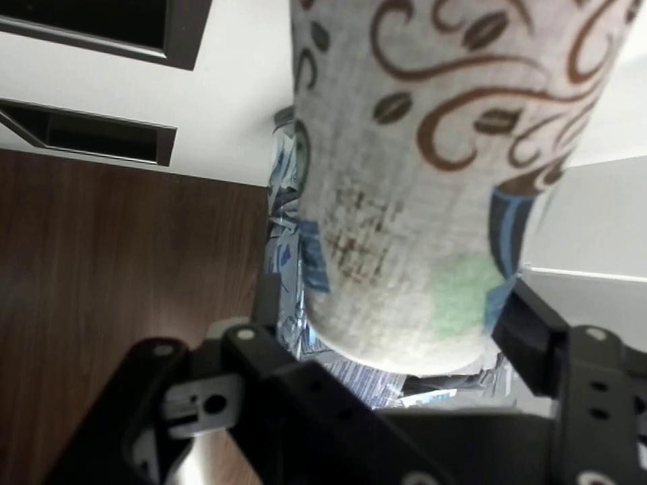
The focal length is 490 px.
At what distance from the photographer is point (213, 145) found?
1.861 feet

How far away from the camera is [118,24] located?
262 mm

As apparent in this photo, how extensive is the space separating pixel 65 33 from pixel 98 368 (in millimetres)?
680

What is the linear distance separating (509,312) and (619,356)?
3.9 centimetres

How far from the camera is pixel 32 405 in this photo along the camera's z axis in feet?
2.588

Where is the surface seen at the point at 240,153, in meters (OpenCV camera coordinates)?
(-0.101, -0.109, 0.600)

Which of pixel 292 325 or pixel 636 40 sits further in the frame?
pixel 292 325

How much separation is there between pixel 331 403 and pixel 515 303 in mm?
81

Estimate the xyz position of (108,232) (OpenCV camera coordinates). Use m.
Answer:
(-0.356, -0.016, 0.802)

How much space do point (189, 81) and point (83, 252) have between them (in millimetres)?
557

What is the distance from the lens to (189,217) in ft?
2.745

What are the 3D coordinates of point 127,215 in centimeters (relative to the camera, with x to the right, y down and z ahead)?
(-32.8, -4.6, 80.8)

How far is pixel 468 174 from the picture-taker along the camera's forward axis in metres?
0.092

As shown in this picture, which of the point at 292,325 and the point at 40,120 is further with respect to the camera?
the point at 40,120

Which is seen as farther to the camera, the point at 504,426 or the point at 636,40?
the point at 636,40

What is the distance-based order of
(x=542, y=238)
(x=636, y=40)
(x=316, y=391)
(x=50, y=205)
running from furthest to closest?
(x=50, y=205)
(x=542, y=238)
(x=636, y=40)
(x=316, y=391)

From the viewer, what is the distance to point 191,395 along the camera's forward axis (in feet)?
0.358

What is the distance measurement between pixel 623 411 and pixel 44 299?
2.823ft

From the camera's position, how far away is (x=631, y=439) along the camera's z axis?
81 millimetres

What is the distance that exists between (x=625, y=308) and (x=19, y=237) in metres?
0.811

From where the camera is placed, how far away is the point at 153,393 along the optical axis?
0.095 meters

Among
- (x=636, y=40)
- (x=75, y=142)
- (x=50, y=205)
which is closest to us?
(x=636, y=40)

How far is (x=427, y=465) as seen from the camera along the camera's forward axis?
73 millimetres
